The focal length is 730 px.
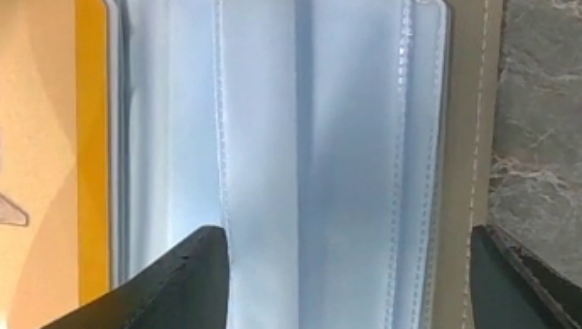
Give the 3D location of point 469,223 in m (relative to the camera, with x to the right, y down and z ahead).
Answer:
(0.043, 0.014, 0.171)

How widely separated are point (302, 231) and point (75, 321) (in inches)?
2.99

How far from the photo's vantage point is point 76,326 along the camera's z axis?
0.095m

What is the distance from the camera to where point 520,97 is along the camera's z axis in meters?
0.165

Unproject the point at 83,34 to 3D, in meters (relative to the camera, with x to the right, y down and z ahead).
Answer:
(-0.044, -0.028, 0.161)

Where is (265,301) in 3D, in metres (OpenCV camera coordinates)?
(-0.005, 0.031, 0.169)

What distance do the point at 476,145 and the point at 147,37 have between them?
0.259 ft

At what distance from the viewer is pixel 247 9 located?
0.162 m

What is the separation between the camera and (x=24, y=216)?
167 mm

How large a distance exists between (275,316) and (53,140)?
63 millimetres

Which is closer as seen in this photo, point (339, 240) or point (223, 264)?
point (223, 264)

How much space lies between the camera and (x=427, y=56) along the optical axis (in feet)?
0.527

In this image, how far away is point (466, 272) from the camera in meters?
0.173

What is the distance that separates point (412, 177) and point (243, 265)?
0.043 m

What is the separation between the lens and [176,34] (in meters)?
0.164

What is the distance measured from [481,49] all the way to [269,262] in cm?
6.9

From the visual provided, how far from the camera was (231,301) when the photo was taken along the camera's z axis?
0.557 ft

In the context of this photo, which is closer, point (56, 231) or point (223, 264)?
point (223, 264)

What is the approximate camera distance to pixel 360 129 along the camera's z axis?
16.3 centimetres

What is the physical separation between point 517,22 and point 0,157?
0.119m
